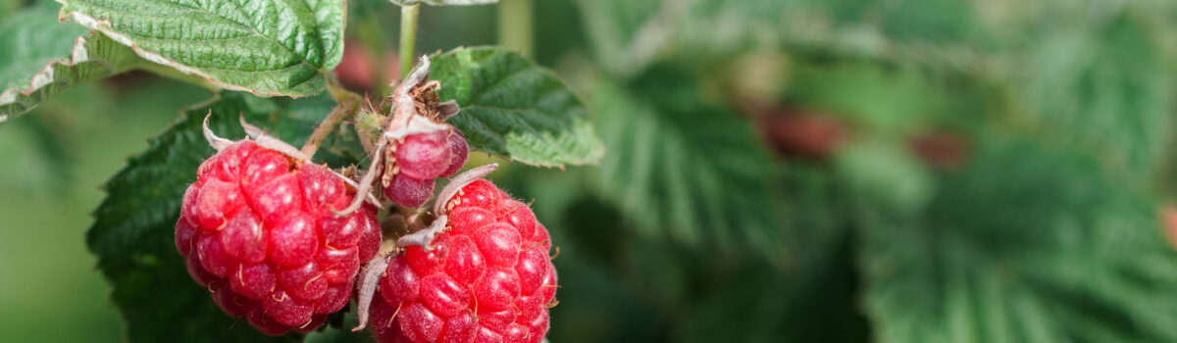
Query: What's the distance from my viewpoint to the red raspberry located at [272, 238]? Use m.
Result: Maybe 0.102 m.
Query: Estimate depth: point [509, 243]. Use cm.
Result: Point [509, 243] sits about 10.8 cm away.
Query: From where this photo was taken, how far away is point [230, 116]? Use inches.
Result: Approximately 4.8 in.
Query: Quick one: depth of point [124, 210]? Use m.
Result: Roughly 0.119 m from the viewpoint.
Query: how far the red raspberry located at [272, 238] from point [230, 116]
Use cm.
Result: It comes to 2.6 cm.
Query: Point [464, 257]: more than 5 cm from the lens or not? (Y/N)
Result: Y
